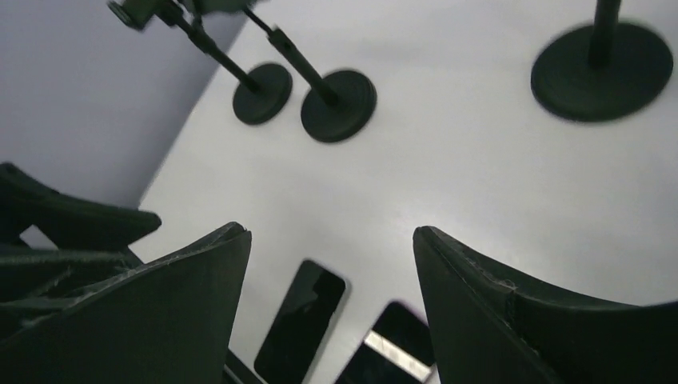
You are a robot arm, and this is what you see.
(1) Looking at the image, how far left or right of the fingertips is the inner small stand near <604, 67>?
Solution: Right: 256 mm
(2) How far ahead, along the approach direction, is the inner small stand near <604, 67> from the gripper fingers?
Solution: 217 mm
